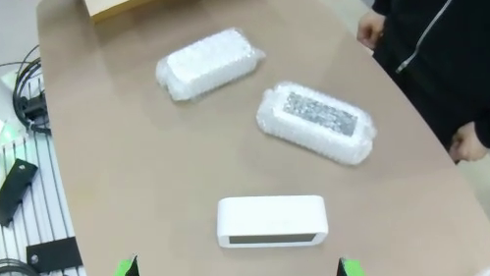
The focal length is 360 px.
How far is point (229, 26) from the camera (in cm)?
67.2
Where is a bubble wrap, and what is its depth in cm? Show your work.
Position in the image: (300, 115)
Edge pixels: (262, 100), (371, 143)
Size in the image = sqrt((371 - 262)^2 + (143 - 100)^2) = 117 px
Real size ≈ 17.4 cm
Distance from the camera = focal length * real size / size in the image = 360 * 17.4 / 117 = 53.5 cm
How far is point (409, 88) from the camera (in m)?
0.70
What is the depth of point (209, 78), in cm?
56.2
